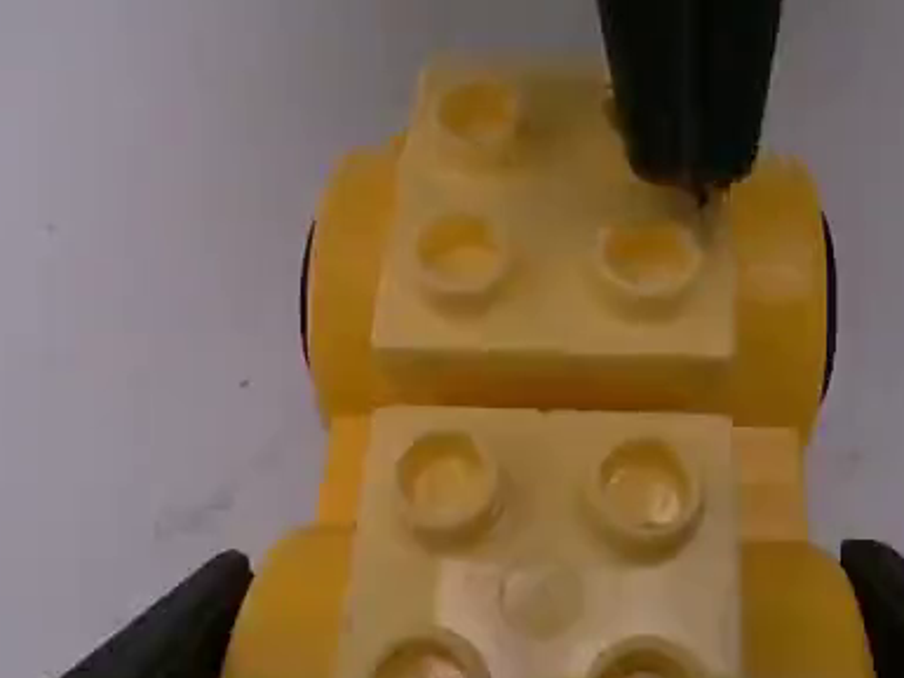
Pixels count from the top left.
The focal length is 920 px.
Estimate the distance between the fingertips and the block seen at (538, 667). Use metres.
0.023 metres
